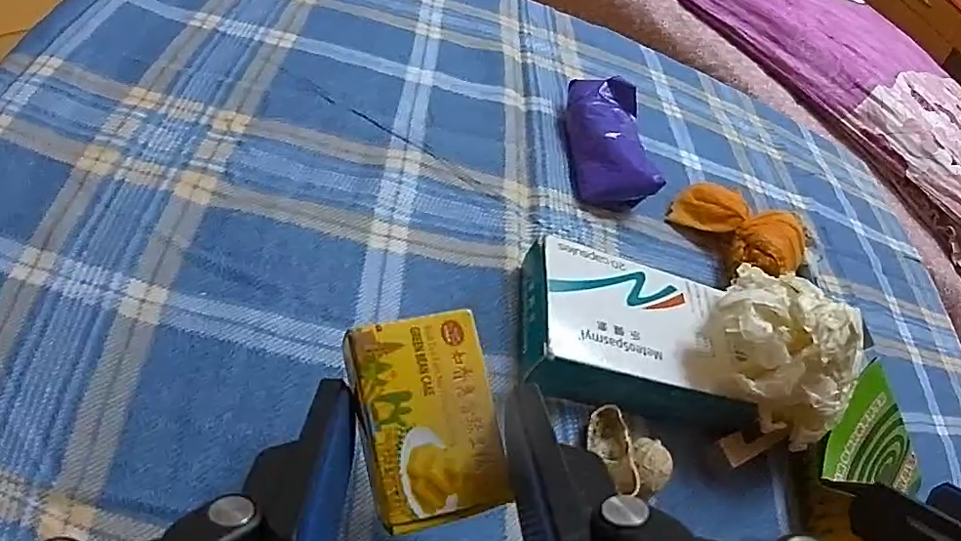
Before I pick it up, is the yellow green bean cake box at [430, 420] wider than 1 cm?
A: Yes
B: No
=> A
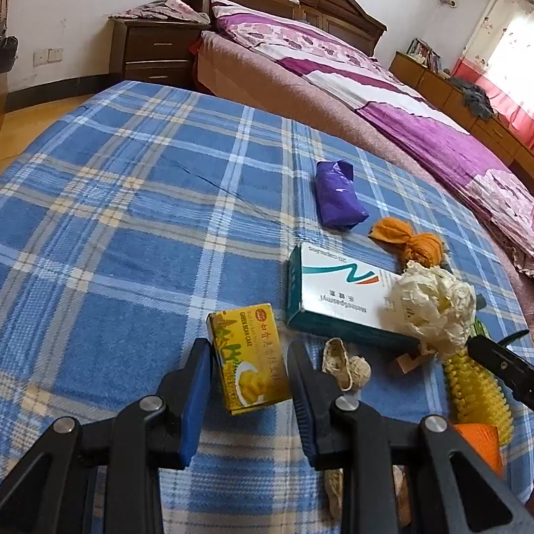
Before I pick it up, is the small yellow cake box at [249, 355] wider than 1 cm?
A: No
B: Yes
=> B
